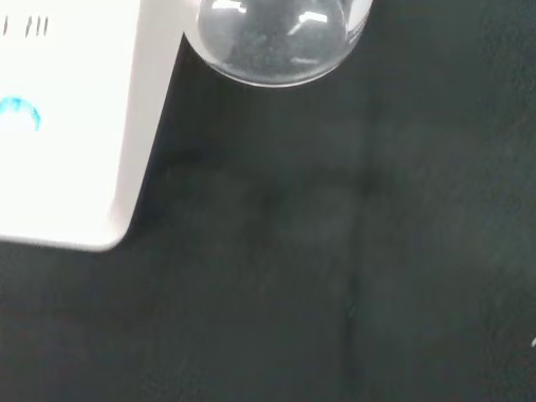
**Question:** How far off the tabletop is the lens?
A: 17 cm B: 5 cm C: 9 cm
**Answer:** A: 17 cm

